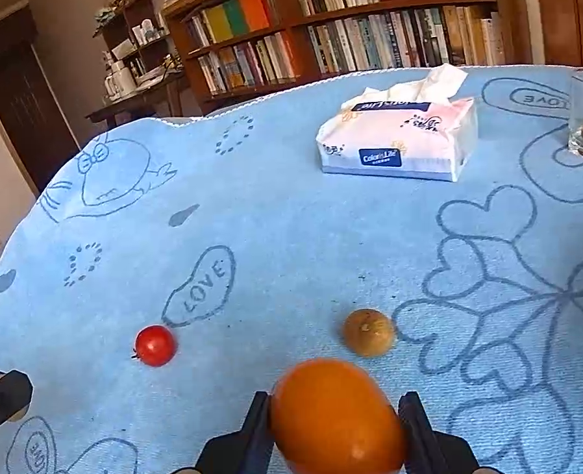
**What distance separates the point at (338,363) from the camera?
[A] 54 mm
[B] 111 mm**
[B]

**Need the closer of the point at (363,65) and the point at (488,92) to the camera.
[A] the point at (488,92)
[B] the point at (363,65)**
[A]

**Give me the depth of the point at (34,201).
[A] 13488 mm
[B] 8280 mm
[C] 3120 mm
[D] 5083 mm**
[C]

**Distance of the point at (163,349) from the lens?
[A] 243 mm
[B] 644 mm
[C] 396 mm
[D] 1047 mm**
[A]

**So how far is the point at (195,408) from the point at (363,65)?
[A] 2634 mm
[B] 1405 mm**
[B]

